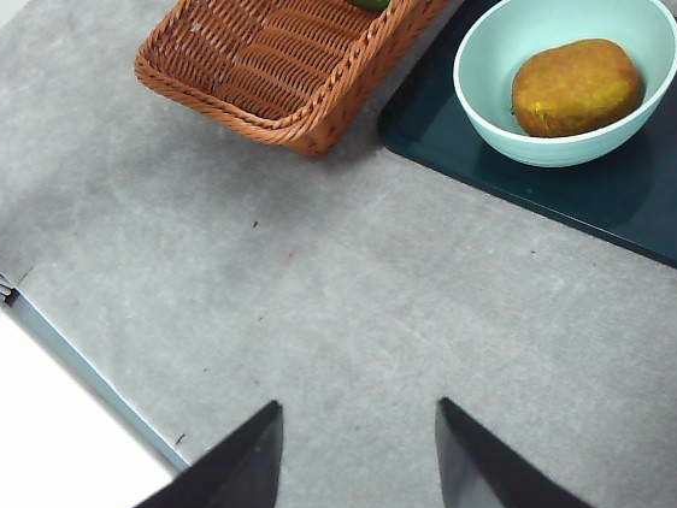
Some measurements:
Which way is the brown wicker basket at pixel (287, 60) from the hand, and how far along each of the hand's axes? Relative to the jaws and in their own frame, the brown wicker basket at pixel (287, 60) is 6 centimetres left, 8 centimetres up and 39 centimetres forward.
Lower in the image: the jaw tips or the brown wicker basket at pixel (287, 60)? In the image, the jaw tips appear lower than the brown wicker basket at pixel (287, 60).
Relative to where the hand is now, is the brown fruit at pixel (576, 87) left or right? Relative to the end effector, the brown fruit at pixel (576, 87) falls on the right.
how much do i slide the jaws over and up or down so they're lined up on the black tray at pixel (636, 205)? To point right at the black tray at pixel (636, 205), I need to shift 16 centimetres right and 0 centimetres up.
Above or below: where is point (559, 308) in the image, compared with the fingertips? Point (559, 308) appears above the fingertips in the image.
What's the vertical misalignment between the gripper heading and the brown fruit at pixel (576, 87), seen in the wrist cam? In the end effector frame, the vertical misalignment between the approach axis and the brown fruit at pixel (576, 87) is 7 centimetres up.
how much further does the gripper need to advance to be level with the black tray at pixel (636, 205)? Along the gripper's pointing direction, the black tray at pixel (636, 205) lies ahead of the fingertips by 21 centimetres.
